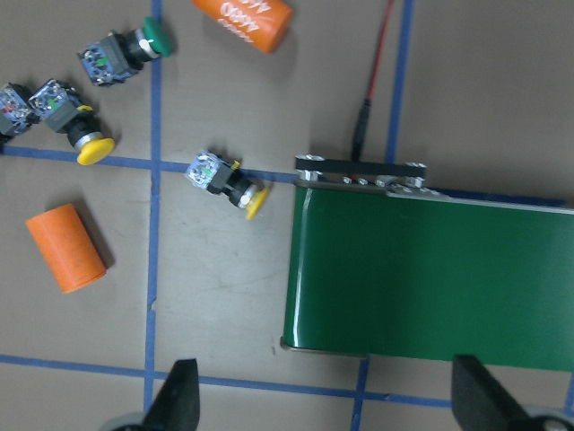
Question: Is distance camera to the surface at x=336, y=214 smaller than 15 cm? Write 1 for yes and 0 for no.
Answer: 0

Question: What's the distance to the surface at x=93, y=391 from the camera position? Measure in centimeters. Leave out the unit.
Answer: 47.9

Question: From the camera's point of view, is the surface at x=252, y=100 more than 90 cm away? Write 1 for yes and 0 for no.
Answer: 0

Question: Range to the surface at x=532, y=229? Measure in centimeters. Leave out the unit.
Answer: 36.2

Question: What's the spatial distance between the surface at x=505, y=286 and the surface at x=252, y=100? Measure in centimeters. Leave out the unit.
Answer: 29.5

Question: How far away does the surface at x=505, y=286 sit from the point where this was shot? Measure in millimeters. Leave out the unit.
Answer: 372

